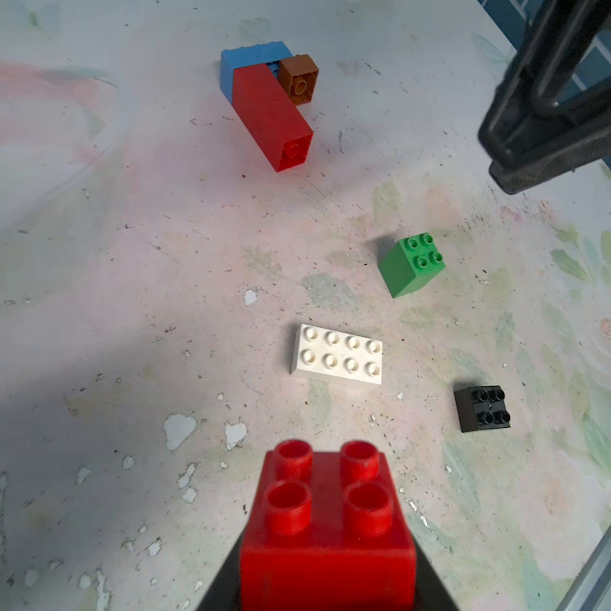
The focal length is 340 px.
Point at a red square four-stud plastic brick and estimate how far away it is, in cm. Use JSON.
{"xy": [326, 528], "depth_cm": 6.4}
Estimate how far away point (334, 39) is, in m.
0.383
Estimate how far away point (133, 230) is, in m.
0.248
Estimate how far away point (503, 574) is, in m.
0.247
